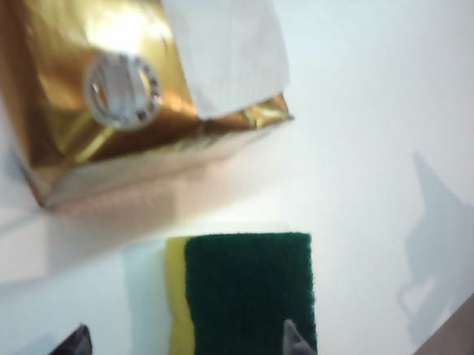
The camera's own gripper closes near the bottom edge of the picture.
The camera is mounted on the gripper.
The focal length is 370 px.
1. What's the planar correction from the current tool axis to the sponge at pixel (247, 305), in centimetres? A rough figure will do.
2 cm to the right and 4 cm down
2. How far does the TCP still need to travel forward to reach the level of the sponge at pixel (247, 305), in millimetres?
53 mm
